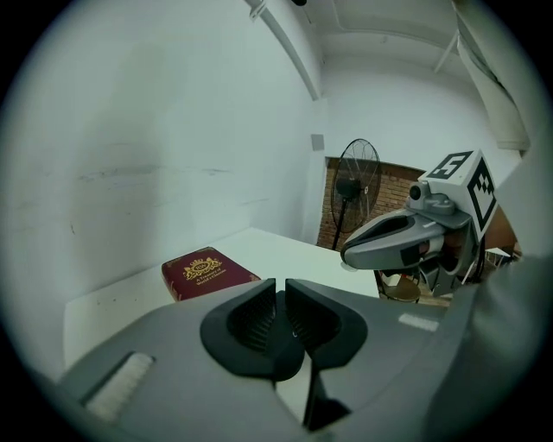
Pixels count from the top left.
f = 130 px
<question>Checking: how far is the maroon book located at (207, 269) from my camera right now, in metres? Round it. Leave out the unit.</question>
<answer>0.28</answer>
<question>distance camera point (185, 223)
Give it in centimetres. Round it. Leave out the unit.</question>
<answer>37</answer>
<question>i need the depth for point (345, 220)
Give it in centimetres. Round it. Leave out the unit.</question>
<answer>103</answer>
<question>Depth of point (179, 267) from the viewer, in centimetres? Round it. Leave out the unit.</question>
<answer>26</answer>
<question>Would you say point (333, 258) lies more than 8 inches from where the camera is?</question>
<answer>Yes</answer>
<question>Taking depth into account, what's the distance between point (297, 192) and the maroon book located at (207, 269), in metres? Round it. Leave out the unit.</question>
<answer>1.10</answer>
